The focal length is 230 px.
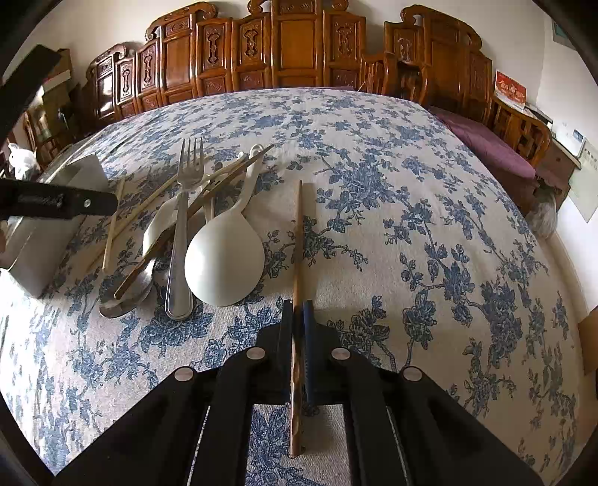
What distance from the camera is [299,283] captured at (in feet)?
0.462

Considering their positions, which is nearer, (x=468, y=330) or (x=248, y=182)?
(x=468, y=330)

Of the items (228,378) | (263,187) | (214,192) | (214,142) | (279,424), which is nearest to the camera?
(228,378)

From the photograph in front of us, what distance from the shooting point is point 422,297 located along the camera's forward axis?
133 mm

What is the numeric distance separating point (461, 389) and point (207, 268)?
0.557ft

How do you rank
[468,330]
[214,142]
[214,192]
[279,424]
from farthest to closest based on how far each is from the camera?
[214,142], [214,192], [468,330], [279,424]

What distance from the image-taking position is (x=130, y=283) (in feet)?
0.441

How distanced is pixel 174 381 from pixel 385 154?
0.948 feet

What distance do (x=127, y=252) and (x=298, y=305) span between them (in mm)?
156

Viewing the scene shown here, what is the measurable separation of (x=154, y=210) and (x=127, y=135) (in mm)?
419

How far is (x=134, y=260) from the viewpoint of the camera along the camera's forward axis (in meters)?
0.156

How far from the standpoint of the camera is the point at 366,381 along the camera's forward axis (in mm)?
64

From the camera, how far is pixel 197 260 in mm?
131

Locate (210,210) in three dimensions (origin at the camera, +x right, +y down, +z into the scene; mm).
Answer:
(-72, -35, 180)

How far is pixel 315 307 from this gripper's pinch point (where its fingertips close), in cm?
1.1

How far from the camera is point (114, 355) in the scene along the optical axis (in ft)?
0.348

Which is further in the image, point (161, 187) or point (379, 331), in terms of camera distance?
point (161, 187)

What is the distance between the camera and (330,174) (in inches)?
8.63

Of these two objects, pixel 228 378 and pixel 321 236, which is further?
pixel 321 236

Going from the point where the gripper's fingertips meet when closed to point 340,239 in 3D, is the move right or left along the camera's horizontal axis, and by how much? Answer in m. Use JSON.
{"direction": "right", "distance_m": 0.030}

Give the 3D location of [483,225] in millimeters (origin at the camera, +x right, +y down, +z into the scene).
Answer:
(187, -27, 175)

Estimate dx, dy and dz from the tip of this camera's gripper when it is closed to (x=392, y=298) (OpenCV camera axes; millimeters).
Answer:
(59, -7, 5)

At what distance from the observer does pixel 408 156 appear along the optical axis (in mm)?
250

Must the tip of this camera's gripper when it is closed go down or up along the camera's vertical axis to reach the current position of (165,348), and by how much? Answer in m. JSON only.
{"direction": "down", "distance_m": 0.022}

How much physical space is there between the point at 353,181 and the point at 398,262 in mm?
98

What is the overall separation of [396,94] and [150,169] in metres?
0.709

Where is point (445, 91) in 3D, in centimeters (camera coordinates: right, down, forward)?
(80.7, -88.2, 82.7)
